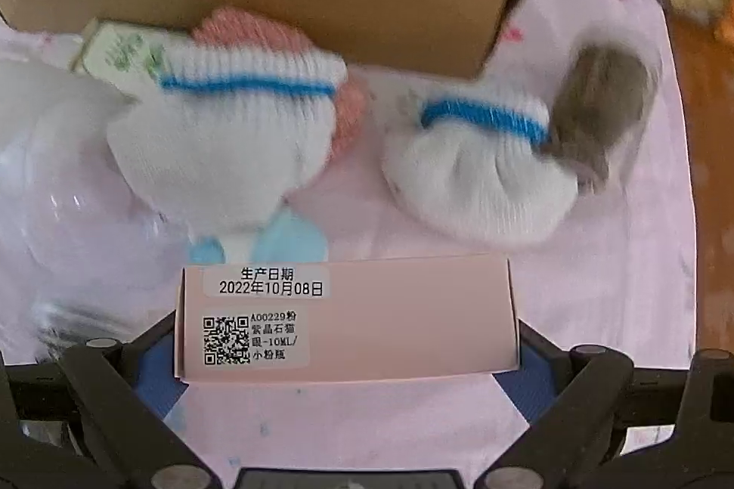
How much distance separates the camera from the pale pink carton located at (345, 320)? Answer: Around 11.5 cm
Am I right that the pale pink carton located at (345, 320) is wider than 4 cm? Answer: No
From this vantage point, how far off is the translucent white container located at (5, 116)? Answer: Around 22.6 cm
